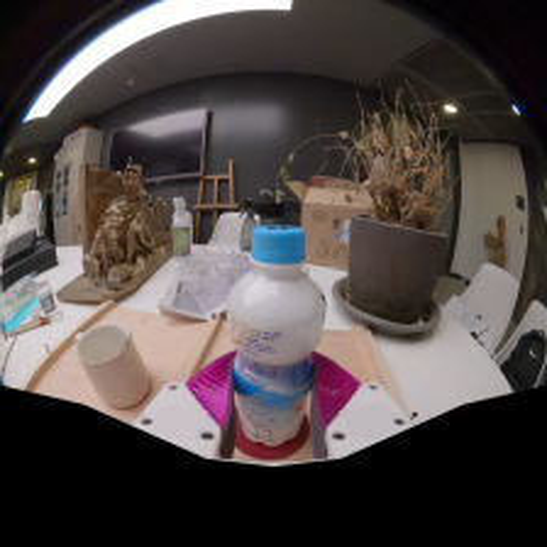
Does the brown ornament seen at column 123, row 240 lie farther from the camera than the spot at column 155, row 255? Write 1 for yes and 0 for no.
0

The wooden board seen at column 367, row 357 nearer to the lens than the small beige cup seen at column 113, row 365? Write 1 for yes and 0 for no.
0

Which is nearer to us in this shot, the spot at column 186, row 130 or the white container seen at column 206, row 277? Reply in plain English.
Between the white container seen at column 206, row 277 and the spot at column 186, row 130, the nearer to the camera turns out to be the white container seen at column 206, row 277.

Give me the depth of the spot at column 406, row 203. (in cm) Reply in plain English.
From the lens, the spot at column 406, row 203 is about 34.3 centimeters away.

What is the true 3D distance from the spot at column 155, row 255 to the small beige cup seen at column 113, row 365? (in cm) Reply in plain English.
The distance from the spot at column 155, row 255 to the small beige cup seen at column 113, row 365 is 55.1 centimeters.

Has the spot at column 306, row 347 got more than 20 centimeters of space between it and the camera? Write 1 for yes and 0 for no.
0

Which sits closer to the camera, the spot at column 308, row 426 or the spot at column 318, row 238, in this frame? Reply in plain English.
Between the spot at column 308, row 426 and the spot at column 318, row 238, the one closer to the camera is the spot at column 308, row 426.

